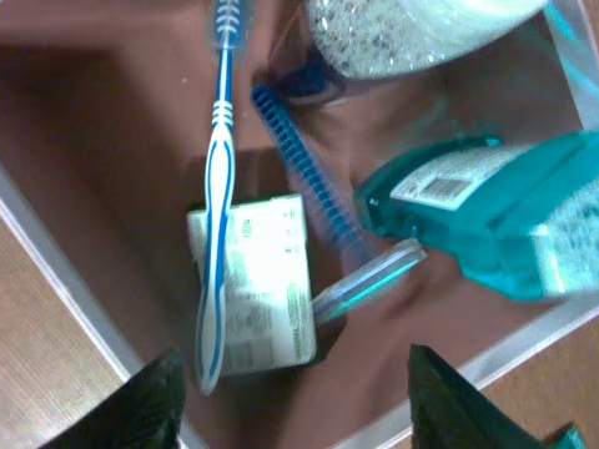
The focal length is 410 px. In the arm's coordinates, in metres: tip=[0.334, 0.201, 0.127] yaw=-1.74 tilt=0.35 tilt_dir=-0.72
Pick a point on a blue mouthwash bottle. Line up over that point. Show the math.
Blue mouthwash bottle: pixel (557, 213)
Where the gripper would land: (245, 264)
Offset right in the image ≈ 0.066 m
Offset up in the image ≈ 0.037 m
Image right, in the arm's axes = (cos(yaw), sin(yaw)) = (cos(-1.74), sin(-1.74)) = (-0.168, -0.986)
Image up, in the arm's axes = (-sin(yaw), cos(yaw)) = (0.986, -0.168)
Move = offset right × image right + offset up × image up = 0.066 × (-0.168, -0.986) + 0.037 × (0.986, -0.168) = (0.025, -0.071) m
Goal = tip + move = (0.334, 0.201) + (0.025, -0.071) = (0.359, 0.130) m
Distance to move = √(0.025² + (-0.071)²) = 0.075 m
Lined up before the move (within 0.02 m)? 0.075 ≥ 0.02, so no
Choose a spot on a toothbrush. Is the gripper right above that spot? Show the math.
Toothbrush: pixel (227, 18)
Where the gripper would land: (245, 264)
Offset right in the image ≈ -0.007 m
Offset up in the image ≈ 0.124 m
Image right, in the arm's axes = (cos(yaw), sin(yaw)) = (cos(-1.74), sin(-1.74)) = (-0.168, -0.986)
Image up, in the arm's axes = (-sin(yaw), cos(yaw)) = (0.986, -0.168)
Move = offset right × image right + offset up × image up = -0.007 × (-0.168, -0.986) + 0.124 × (0.986, -0.168) = (0.123, -0.014) m
Goal = tip + move = (0.334, 0.201) + (0.123, -0.014) = (0.457, 0.187) m
Distance to move = √(0.123² + (-0.014)²) = 0.124 m
Lined up (within 0.02 m)? 0.124 ≥ 0.02, so no
